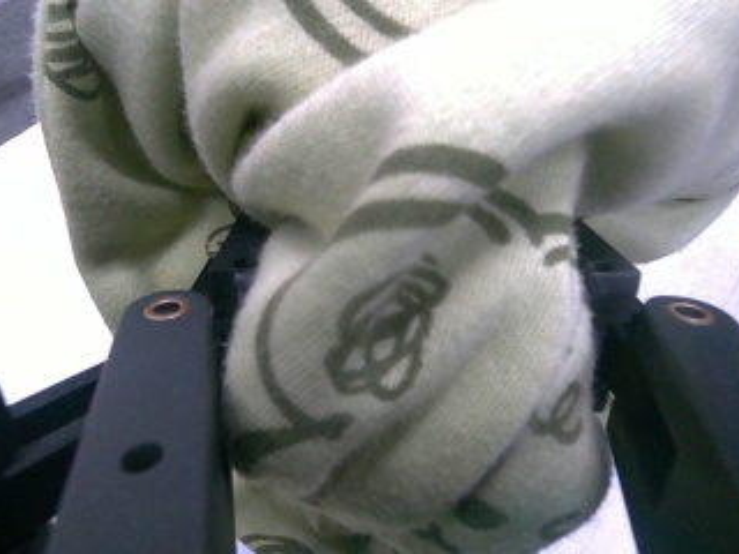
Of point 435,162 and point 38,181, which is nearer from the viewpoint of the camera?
point 435,162

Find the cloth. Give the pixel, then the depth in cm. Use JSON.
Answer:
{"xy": [409, 287], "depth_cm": 7.0}

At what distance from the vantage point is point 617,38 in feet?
0.228

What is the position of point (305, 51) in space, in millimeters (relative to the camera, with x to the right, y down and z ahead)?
(-10, -36, 79)

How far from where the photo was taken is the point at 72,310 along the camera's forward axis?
314mm

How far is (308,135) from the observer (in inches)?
2.94

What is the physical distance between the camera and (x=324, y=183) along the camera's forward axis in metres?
0.076

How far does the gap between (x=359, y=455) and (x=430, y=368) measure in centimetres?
1.6

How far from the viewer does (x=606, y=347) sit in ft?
0.291

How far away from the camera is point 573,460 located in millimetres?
73

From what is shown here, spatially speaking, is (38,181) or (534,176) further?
(38,181)

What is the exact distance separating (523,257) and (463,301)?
0.011 metres

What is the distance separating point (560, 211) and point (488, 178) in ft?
0.051

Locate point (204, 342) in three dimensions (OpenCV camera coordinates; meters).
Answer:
(-0.025, 0.010, 0.074)

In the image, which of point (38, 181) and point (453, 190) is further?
point (38, 181)

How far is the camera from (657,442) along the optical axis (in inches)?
2.92

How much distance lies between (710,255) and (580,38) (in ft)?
1.278

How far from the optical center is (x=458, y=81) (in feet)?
0.224
